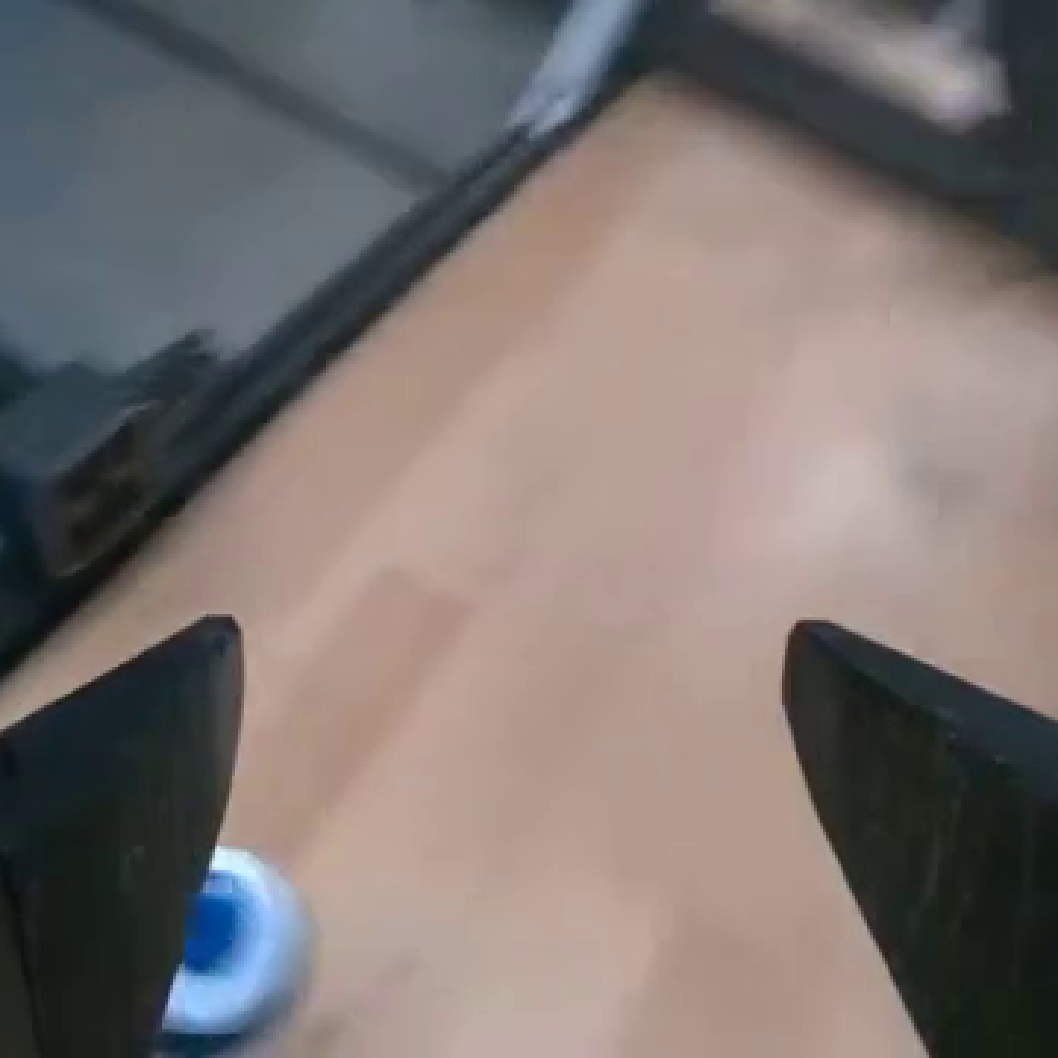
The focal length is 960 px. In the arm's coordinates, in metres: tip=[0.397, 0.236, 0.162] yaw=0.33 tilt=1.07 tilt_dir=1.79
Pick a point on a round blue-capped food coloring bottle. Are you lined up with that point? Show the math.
Round blue-capped food coloring bottle: pixel (239, 980)
Going straight down, the gripper lands at: (333, 1021)
Error right in the picture ≈ -0.025 m
Error up in the picture ≈ -0.016 m (measured in the arm's xy plane; from this camera angle, the point appears above the landing spot)
Picture right, in the arm's axes = (cos(yaw), sin(yaw)) = (cos(0.33), sin(0.33)) = (0.946, 0.324)
Picture up, in the arm's axes = (-sin(yaw), cos(yaw)) = (-0.324, 0.946)
Move = error right * picture right + error up * picture up = -0.025 * (0.946, 0.324) + (-0.016) * (-0.324, 0.946) = (-0.018, -0.023) m
Goal = tip + move = (0.397, 0.236) + (-0.018, -0.023) = (0.379, 0.213) m
Distance to move = sqrt((-0.018)^2 + (-0.023)^2) = 0.029 m
Lined up (within 0.02 m)? 0.029 >= 0.02, so no
